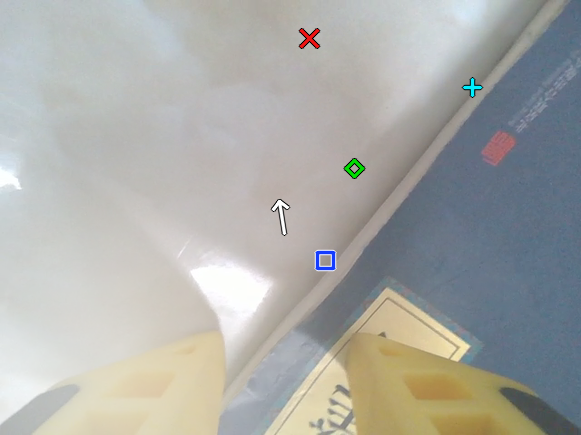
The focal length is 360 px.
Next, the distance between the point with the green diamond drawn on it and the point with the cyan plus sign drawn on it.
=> Roughly 3.6 centimeters.
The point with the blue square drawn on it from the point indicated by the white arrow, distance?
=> Around 2.3 centimeters.
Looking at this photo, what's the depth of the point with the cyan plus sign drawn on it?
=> Approximately 8.7 centimeters.
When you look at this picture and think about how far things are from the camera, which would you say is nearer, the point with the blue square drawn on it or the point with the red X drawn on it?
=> The point with the red X drawn on it is closest.
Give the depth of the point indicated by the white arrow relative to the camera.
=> Its depth is about 8.4 centimeters.
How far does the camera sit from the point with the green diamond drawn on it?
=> About 8.7 centimeters.
